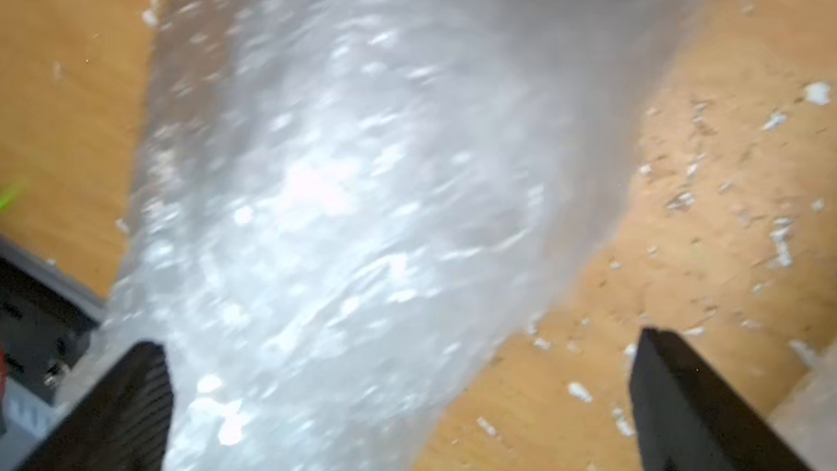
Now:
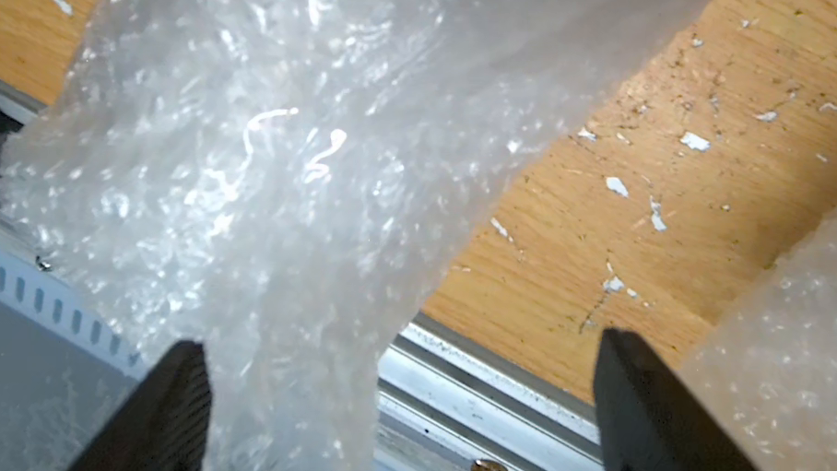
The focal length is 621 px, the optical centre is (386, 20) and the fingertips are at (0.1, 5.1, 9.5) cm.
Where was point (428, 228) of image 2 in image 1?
[354, 464]
